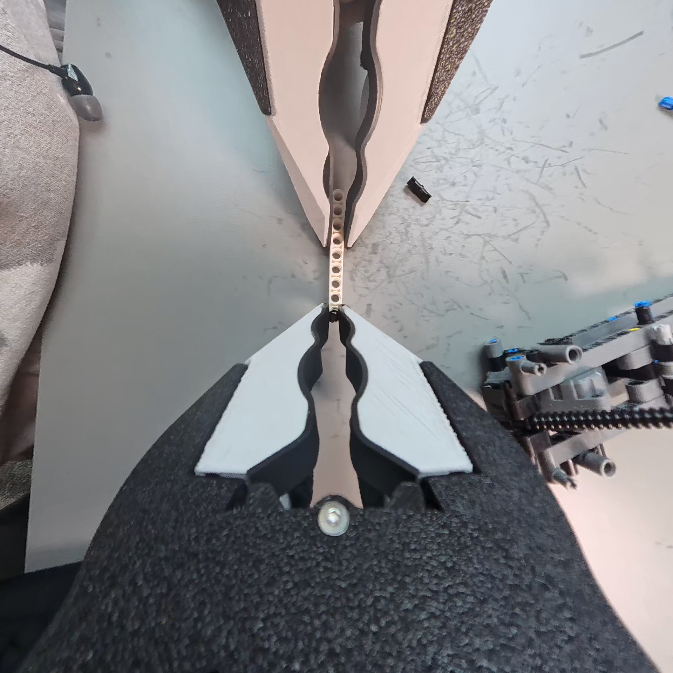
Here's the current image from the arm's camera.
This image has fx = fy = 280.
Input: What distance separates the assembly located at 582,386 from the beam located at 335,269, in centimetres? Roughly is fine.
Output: 13 cm
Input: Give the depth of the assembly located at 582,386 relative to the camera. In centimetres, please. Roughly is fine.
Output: 12 cm from the camera.
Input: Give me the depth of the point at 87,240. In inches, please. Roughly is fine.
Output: Looks like 6 in.
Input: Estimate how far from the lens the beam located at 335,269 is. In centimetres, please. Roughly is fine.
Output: That's 16 cm.
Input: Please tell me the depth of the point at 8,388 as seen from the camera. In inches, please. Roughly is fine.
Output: Maybe 6 in.
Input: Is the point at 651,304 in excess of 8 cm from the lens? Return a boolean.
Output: true
